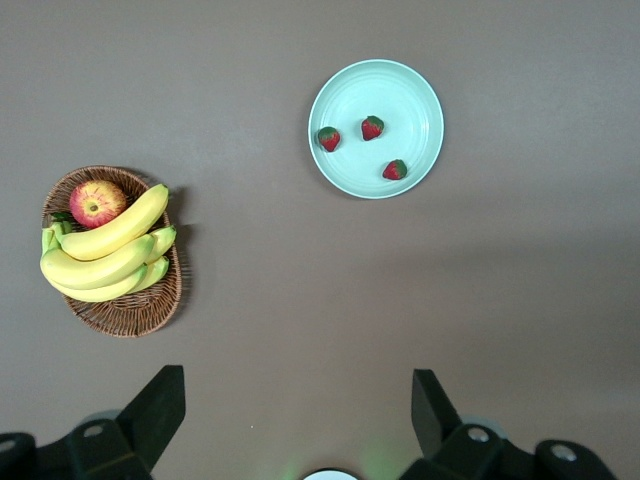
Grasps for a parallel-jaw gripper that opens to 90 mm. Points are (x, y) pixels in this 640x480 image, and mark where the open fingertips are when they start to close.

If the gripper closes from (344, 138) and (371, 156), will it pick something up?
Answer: No

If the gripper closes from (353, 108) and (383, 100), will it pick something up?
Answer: No

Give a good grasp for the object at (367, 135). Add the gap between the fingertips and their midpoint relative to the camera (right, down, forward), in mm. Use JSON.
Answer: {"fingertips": [[359, 115], [381, 141]], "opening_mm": 51, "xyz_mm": [71, -174, 583]}

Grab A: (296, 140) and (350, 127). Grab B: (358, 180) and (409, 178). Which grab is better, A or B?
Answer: A

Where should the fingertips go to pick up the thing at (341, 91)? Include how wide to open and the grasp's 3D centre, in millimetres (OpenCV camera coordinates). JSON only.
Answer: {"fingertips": [[390, 153], [417, 189]], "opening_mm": 70, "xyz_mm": [125, -112, 597]}

